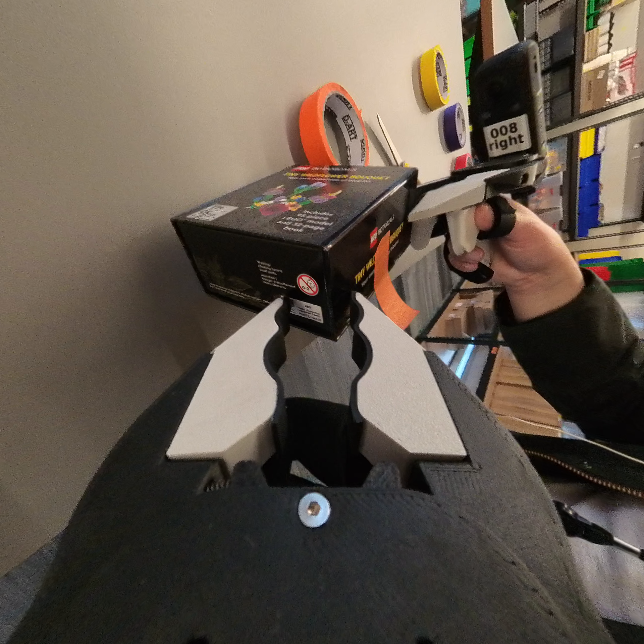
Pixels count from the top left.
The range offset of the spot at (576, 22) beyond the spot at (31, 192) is 2491 mm.
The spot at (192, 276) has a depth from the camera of 195 mm.
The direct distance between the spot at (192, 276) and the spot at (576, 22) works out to 4555 mm.
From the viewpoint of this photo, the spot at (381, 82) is 406 mm away.
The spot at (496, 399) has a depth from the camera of 1643 mm.
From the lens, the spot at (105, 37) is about 156 mm away.
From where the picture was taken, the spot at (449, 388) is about 80 mm away.
